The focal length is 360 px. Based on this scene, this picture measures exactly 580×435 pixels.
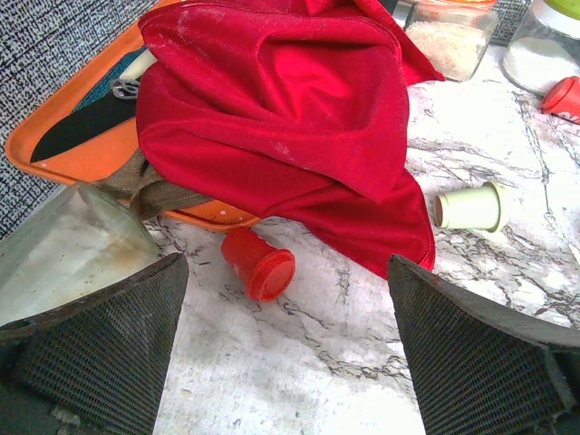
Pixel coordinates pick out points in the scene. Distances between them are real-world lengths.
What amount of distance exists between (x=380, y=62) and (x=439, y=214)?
0.385 ft

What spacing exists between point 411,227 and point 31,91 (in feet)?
1.03

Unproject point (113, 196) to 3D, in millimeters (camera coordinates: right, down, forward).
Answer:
(-117, -15, 234)

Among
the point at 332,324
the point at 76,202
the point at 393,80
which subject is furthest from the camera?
the point at 393,80

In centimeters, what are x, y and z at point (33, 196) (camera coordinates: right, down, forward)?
(-22.6, -2.0, 30.9)

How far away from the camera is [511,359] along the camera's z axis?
2.48 inches

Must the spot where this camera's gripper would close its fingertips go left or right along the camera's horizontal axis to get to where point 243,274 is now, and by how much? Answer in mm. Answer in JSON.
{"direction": "left", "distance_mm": 21}

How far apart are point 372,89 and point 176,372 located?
0.22 m

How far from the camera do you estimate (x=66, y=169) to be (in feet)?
0.90

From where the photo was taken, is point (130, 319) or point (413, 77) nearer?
point (130, 319)

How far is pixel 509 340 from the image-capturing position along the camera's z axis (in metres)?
0.06

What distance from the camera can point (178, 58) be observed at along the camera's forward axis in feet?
0.85

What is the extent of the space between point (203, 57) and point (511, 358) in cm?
26.0

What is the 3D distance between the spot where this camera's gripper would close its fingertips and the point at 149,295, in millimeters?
54

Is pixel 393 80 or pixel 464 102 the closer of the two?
pixel 393 80

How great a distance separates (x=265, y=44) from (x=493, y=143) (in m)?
0.22

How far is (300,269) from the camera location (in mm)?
236

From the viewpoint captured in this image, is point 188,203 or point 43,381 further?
point 188,203

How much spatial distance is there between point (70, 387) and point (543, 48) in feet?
1.41

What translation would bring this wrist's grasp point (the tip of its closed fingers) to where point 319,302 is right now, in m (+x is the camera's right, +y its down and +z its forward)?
(0.025, 0.035, 0.074)

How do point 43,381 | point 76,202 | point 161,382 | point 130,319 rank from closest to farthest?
point 43,381 < point 130,319 < point 161,382 < point 76,202

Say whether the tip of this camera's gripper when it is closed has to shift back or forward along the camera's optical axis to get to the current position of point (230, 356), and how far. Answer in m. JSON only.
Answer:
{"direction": "forward", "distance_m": 0.054}

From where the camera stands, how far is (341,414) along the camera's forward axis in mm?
189

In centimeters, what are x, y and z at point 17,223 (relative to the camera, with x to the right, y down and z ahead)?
(-23.3, 0.4, 30.1)

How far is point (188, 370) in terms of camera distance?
0.20 m

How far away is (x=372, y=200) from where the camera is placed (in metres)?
0.22

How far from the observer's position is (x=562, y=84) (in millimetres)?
317
